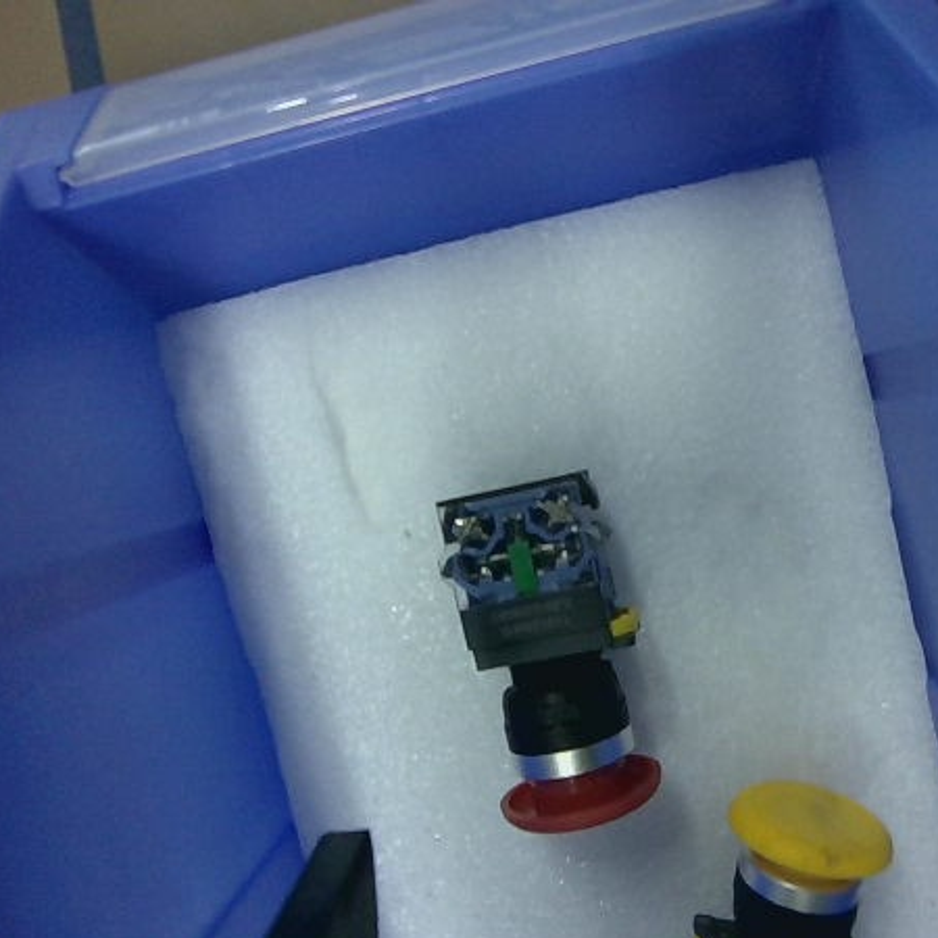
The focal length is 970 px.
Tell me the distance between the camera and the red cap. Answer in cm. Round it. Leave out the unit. 22
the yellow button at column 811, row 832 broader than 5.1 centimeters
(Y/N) N
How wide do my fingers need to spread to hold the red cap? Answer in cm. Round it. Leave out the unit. 1
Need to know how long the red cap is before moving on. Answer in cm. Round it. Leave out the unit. 4
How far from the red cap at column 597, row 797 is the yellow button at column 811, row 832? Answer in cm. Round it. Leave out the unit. 5
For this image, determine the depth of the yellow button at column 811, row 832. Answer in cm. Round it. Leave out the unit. 22
